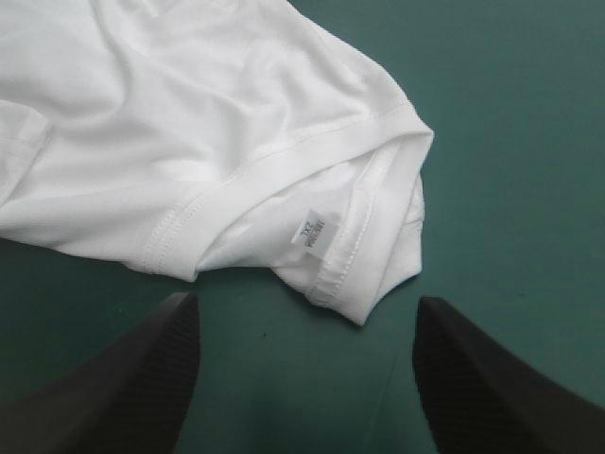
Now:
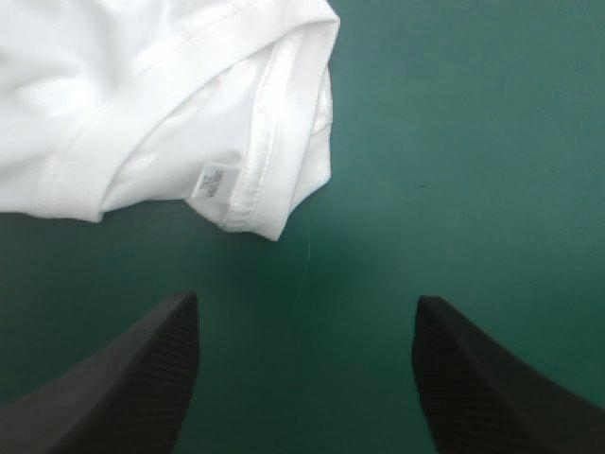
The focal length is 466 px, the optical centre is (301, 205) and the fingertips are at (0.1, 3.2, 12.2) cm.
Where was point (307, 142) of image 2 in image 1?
[400, 228]
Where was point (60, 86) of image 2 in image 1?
[189, 163]
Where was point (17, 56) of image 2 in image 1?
[163, 135]
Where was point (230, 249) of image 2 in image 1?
[312, 330]
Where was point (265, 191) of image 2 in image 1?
[359, 256]
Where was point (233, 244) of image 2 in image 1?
[316, 324]
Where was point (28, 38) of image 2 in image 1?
[175, 126]
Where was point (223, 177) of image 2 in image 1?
[323, 230]
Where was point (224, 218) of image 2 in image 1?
[315, 278]
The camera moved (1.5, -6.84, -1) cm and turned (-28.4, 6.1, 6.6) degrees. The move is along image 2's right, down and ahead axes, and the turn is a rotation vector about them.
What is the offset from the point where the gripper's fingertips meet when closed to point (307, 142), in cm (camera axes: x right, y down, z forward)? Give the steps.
Match in image 1: (400, 228)
Lens distortion: small
Corrected for the turn = (400, 228) rotated by (28.4, -6.1, -6.6) degrees = (344, -26)
Parallax in y = -26 - 142 = -168 px
Pixels from centre = -26 - 205 = -231 px
Depth = (focal length * move down - pixels from centre * move ahead) / parallax = (466 * (-6.84) - (-231) * (-1)) / (-168) = (-3187.44 - 231) / (-168) = -3418.44 / (-168) = 20.3 cm
Right of the camera = (x - centre x) * depth / focal length = (307 - 301) * 20.3 / 466 = 0.3 cm
Down from the camera = (y - centre y) * depth / focal length = (142 - 205) * 20.3 / 466 = -2.7 cm
Offset = (right, down, depth) - fingertips = (0.3, -2.7, 20.3) - (0.1, 3.2, 12.2) = (0.2, -5.9, 8.1) cm
Is that point where the fingertips would close? no
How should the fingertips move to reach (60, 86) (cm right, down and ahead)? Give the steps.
Match in image 1: (189, 163)
Lens distortion: small
Corrected for the turn = (189, 163) rotated by (28.4, -6.1, -6.6) degrees = (86, -89)
Parallax in y = -89 - 86 = -175 px
Pixels from centre = -89 - 205 = -294 px
Depth = (focal length * move down - pixels from centre * move ahead) / parallax = (466 * (-6.84) - (-294) * (-1)) / (-175) = (-3187.44 - 294) / (-175) = -3481.44 / (-175) = 19.9 cm
Right of the camera = (x - centre x) * depth / focal length = (60 - 301) * 19.9 / 466 = -10.3 cm
Down from the camera = (y - centre y) * depth / focal length = (86 - 205) * 19.9 / 466 = -5.1 cm
Offset = (right, down, depth) - fingertips = (-10.3, -5.1, 19.9) - (0.1, 3.2, 12.2) = (-10.4, -8.3, 7.7) cm
Is that point where the fingertips would close? no
